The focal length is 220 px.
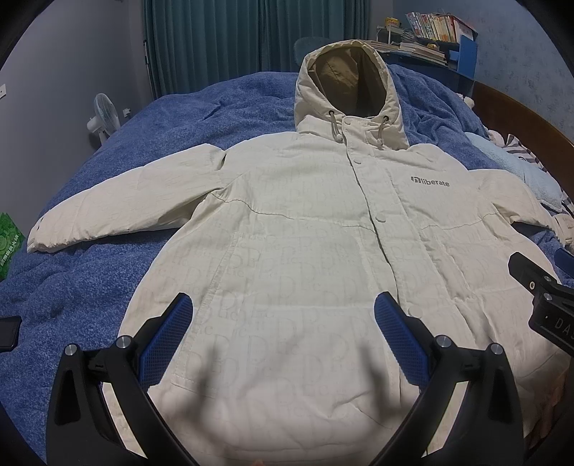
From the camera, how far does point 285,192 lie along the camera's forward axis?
30.7 cm

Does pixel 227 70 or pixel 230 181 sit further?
pixel 227 70

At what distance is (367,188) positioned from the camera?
318mm

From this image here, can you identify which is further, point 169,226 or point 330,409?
point 169,226

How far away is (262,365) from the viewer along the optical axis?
131 millimetres

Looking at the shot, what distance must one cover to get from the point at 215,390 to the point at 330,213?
0.763ft

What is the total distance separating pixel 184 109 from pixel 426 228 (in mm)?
820

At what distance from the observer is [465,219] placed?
256 millimetres

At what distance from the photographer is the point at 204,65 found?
1.592m

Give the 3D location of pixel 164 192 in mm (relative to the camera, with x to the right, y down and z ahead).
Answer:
(-176, -61, 283)

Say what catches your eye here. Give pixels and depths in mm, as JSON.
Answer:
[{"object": "cream hooded jacket", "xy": [305, 258], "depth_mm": 216}, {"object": "blue fleece blanket", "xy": [150, 153], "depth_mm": 411}]

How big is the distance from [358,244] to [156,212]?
9.94 inches

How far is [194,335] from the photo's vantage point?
14.6 cm

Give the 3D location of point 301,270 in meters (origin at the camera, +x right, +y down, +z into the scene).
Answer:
(0.015, 0.034, 0.205)

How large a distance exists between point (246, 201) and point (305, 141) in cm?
19.9

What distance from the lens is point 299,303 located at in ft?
0.571

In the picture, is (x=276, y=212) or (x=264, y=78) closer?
(x=276, y=212)

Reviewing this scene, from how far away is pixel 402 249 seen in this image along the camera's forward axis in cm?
22.5
